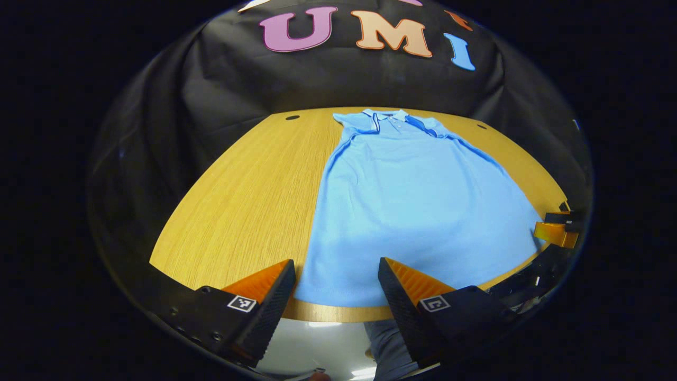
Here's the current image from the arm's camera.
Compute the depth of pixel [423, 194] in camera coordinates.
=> 213mm
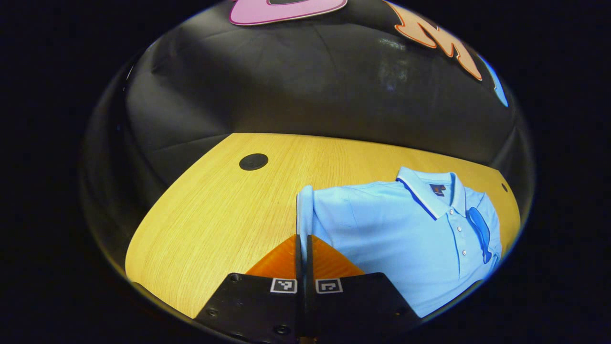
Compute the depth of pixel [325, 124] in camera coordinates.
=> 299mm
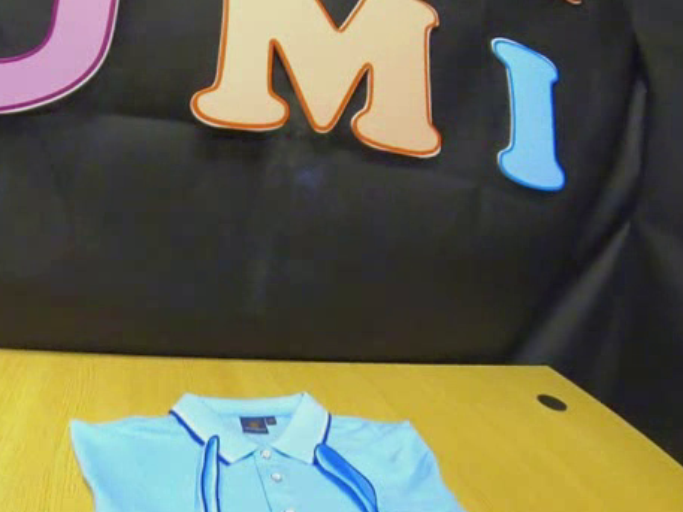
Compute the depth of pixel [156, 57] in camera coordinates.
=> 451mm
